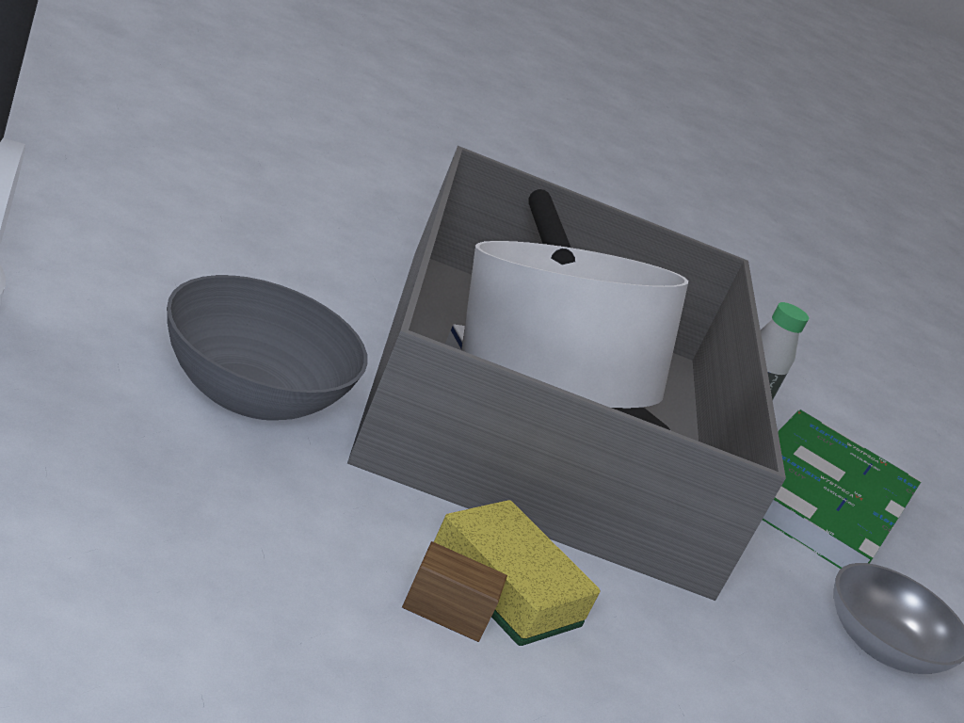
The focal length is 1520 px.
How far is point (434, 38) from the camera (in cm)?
210.0
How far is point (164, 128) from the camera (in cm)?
151.8
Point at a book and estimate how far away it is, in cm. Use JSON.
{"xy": [836, 492], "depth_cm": 133.5}
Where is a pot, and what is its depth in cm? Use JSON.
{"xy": [574, 314], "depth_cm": 112.1}
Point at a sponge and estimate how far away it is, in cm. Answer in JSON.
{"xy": [529, 567], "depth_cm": 104.3}
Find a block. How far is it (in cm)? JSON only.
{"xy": [455, 591], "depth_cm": 99.7}
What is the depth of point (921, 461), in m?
1.513
